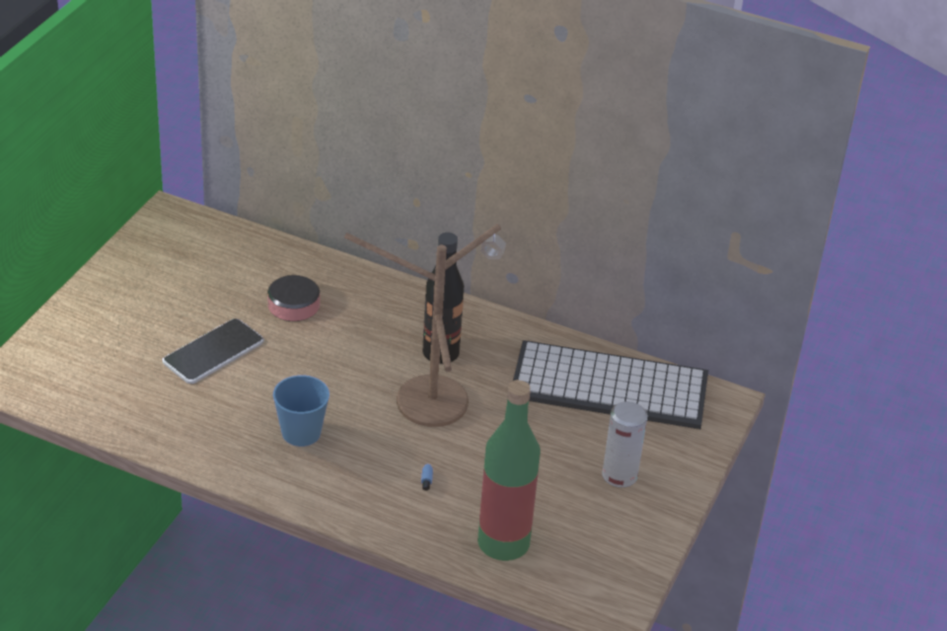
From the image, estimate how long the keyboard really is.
Approximately 1.0 feet.
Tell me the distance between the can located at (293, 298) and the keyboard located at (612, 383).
Just about 1.7 feet.
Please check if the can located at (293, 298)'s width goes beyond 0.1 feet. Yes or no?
Yes
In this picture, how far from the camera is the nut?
Around 9.3 feet.
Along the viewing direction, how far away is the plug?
I'd estimate 9.2 feet.
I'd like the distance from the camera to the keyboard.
9.7 feet from the camera.
